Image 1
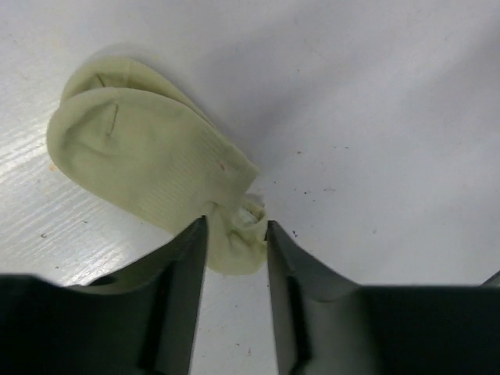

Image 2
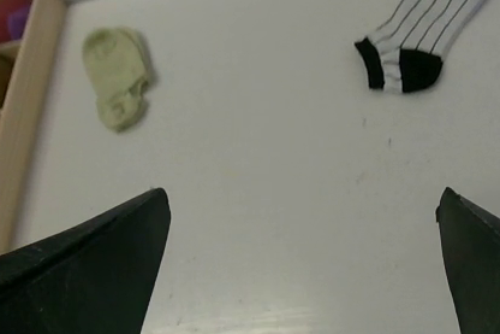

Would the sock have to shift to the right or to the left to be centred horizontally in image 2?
left
